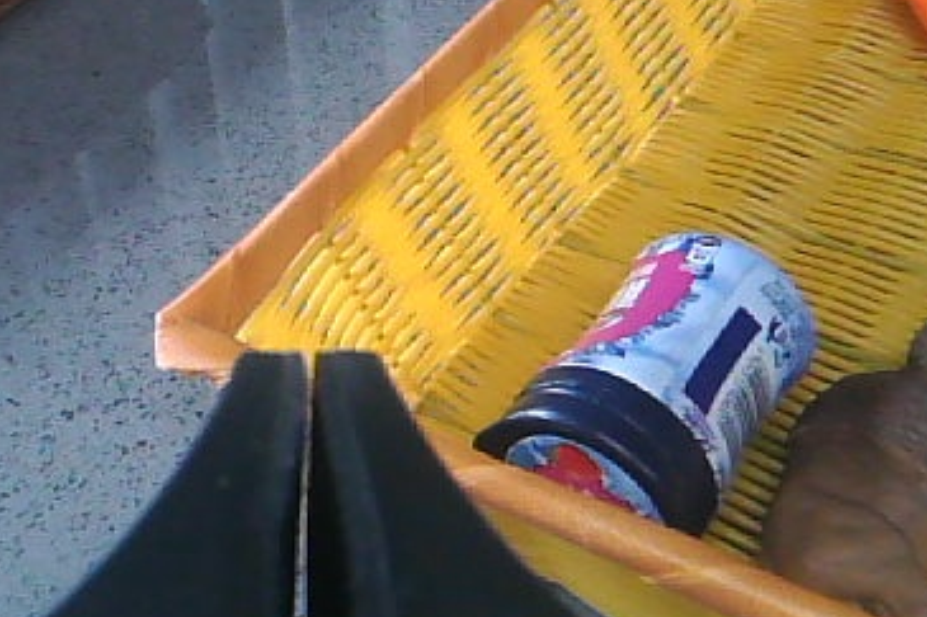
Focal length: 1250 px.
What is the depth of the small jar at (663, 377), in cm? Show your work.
Physical size ≈ 4.2 cm
Endpoints: (589, 330), (754, 434)
Size in pixels = √((754 - 589)² + (434 - 330)²) = 195 px
Depth = focal length × physical size / size in pixels = 1250 × 4.2 / 195 = 26.9 cm
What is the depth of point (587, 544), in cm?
22.3
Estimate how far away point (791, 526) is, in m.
0.272
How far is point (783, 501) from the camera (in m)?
0.279
